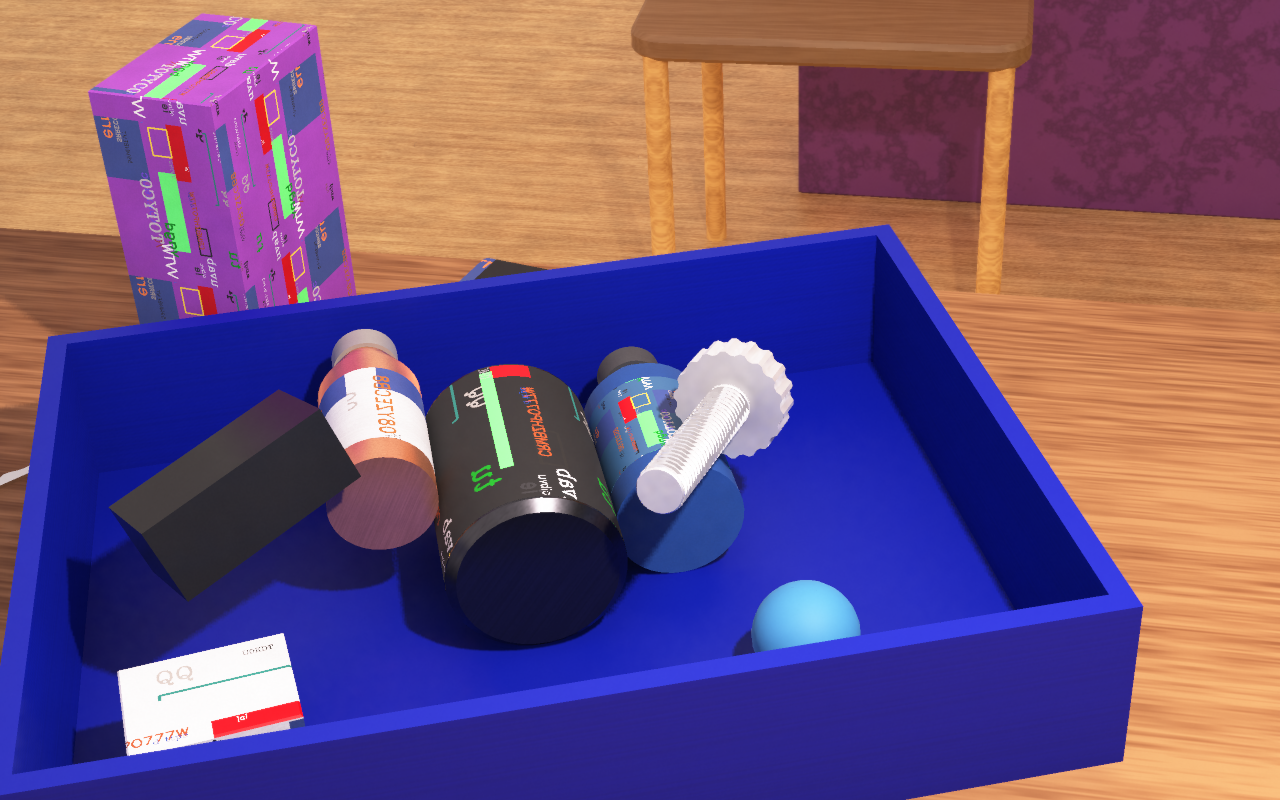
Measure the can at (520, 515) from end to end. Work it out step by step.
Real size: about 12.5 cm
Opposite edges: (478, 369), (556, 640)
Size in the image = sqrt((556 - 478)^2 + (640 - 369)^2) = 282 px
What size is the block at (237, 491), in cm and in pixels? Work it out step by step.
Real size: about 8.6 cm
Opposite edges: (143, 557), (330, 428)
Size in the image = sqrt((330 - 143)^2 + (557 - 428)^2) = 227 px
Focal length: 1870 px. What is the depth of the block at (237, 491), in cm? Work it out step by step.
Distance = focal length * real size / size in the image = 1870 * 8.6 / 227 = 70.8 cm
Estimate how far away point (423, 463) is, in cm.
75.8
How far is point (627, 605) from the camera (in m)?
0.79
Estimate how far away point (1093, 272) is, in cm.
248.9
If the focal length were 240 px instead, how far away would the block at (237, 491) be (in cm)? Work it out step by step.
Distance = focal length * real size / size in the image = 240 * 8.6 / 227 = 9.1 cm
